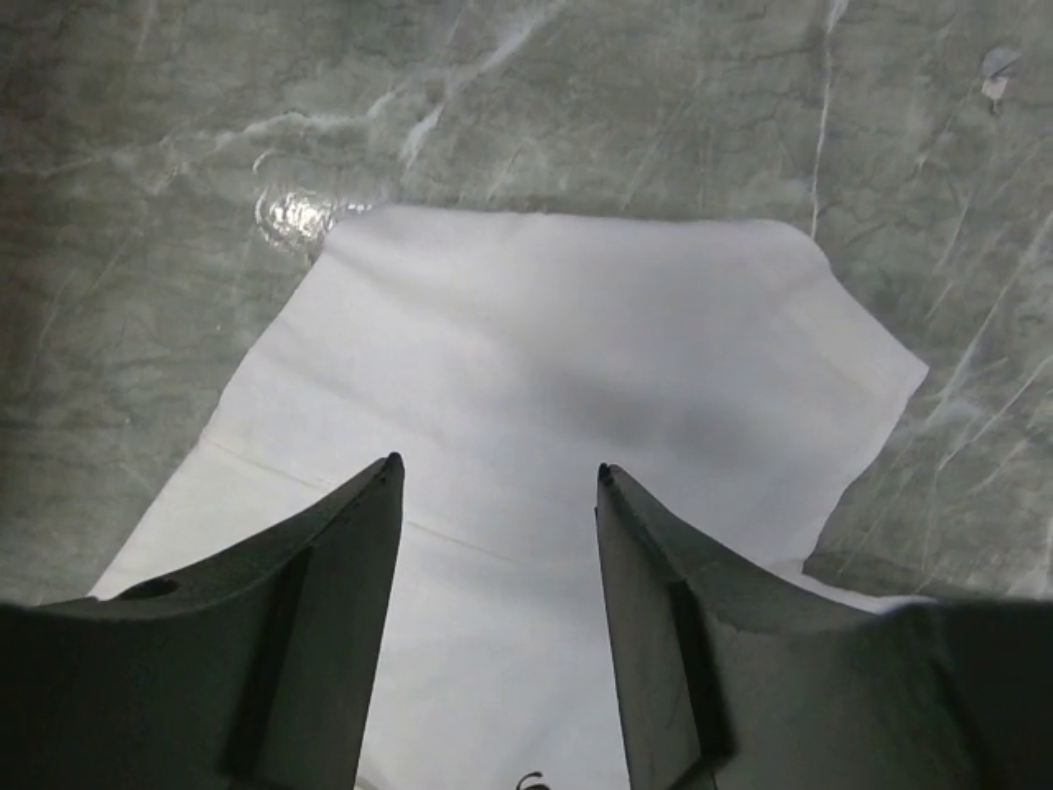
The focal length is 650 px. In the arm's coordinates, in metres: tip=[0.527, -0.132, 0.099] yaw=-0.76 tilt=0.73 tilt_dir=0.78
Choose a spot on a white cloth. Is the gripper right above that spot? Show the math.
White cloth: pixel (505, 349)
Spot straight below the gripper: (503, 414)
Error right in the picture ≈ 0.001 m
Error up in the picture ≈ 0.023 m
Picture right, in the arm's axes = (cos(yaw), sin(yaw)) = (cos(-0.76), sin(-0.76)) = (0.725, -0.689)
Picture up, in the arm's axes = (-sin(yaw), cos(yaw)) = (0.689, 0.725)
Move = error right · picture right + error up · picture up = 0.001 · (0.725, -0.689) + 0.023 · (0.689, 0.725) = (0.017, 0.016) m
New position = tip + move = (0.527, -0.132) + (0.017, 0.016) = (0.544, -0.116) m
Distance to move = √(0.017² + 0.016²) = 0.023 m
Lined up (within 0.02 m)? 0.023 ≥ 0.02, so no
